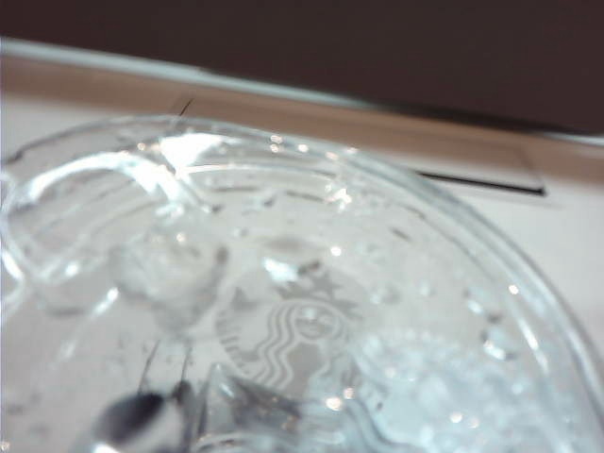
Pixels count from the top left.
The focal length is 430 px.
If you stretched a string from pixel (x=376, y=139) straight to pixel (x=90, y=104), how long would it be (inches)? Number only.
11.8
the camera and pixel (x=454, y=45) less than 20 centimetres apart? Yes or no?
No.
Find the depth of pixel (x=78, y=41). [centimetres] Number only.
49.3
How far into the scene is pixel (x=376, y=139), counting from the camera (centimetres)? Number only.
46.9
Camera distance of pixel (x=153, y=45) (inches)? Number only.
19.2
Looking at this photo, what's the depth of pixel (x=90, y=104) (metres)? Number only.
0.441
